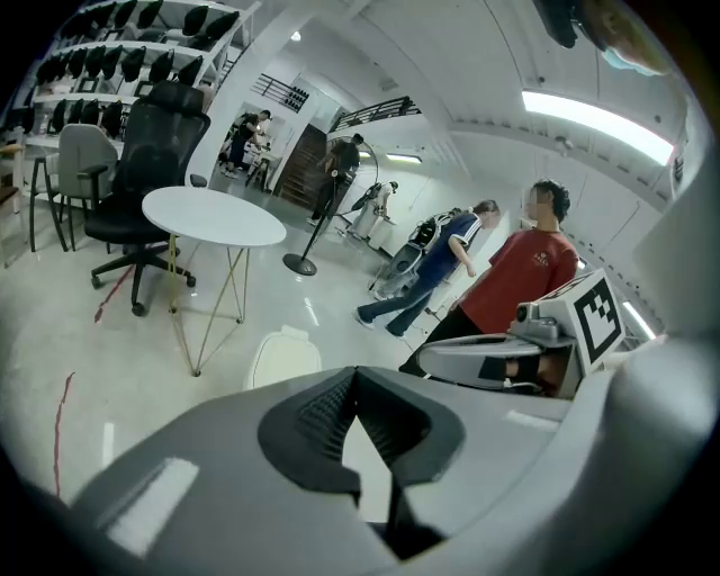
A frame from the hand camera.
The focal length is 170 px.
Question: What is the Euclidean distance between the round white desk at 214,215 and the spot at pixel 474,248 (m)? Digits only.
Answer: 3.33

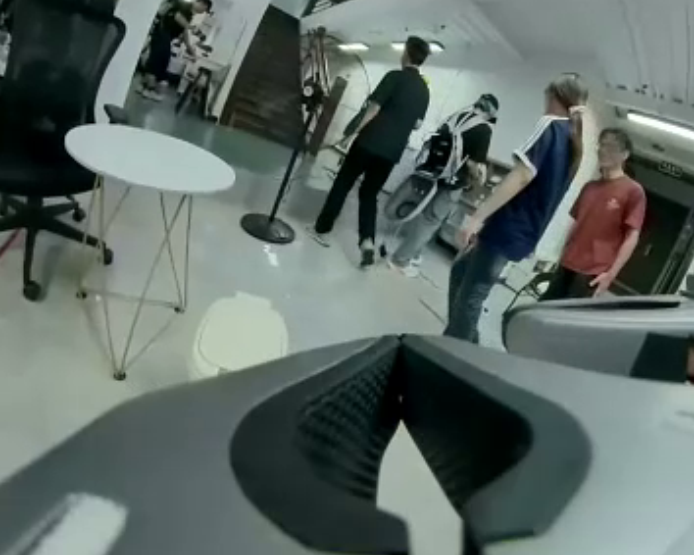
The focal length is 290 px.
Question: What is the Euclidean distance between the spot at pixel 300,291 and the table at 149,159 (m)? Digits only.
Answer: 1.14

